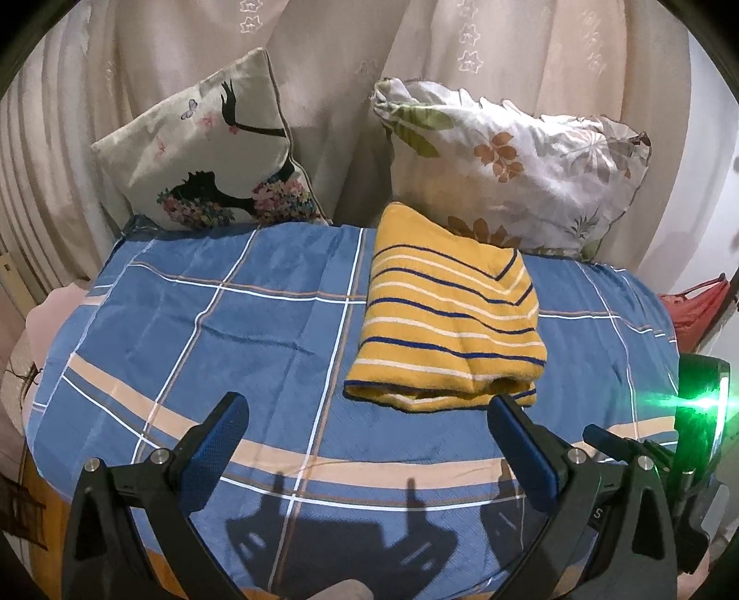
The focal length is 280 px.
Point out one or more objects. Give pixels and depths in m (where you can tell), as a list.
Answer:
- blue checked cover (222, 323): 0.317 m
- red bag (693, 309)
- floral pillow (508, 162): 0.329 m
- bird-print cushion (217, 157): 0.312 m

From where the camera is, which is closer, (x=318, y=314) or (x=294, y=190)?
(x=318, y=314)

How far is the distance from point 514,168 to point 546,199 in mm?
78

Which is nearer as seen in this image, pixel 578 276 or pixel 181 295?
pixel 181 295

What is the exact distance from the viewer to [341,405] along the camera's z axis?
0.860 feet

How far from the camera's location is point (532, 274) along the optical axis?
417 millimetres

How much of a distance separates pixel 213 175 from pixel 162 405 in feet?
1.037

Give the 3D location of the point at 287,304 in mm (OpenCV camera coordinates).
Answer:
(-100, -7, 343)

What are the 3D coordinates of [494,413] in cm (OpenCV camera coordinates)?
(5.0, 4.1, 10.0)

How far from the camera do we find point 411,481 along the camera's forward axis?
216 mm

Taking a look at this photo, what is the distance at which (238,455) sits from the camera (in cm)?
21.9

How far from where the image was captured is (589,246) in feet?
1.495

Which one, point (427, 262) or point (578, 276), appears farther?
point (578, 276)

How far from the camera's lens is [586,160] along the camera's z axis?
0.971 feet

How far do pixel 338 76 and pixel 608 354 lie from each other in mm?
565

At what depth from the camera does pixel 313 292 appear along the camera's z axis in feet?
1.177

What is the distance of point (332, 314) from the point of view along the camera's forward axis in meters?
0.335

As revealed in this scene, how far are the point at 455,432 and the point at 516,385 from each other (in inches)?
3.26
